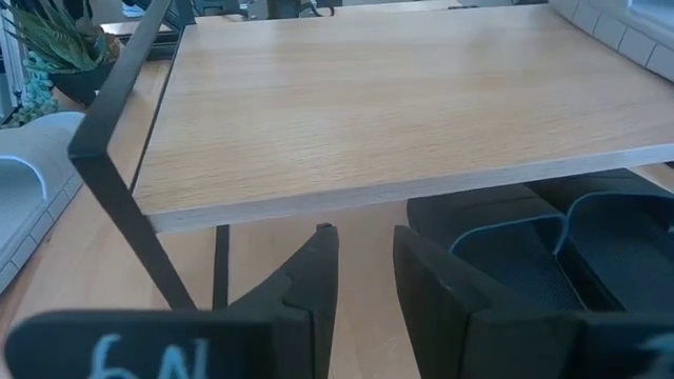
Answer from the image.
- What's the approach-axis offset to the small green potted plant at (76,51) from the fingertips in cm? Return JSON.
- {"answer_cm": 31.6}
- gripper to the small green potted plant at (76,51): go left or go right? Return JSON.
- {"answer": "left"}
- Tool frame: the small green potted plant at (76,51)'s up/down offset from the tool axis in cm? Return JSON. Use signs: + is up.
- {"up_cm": 7.0}
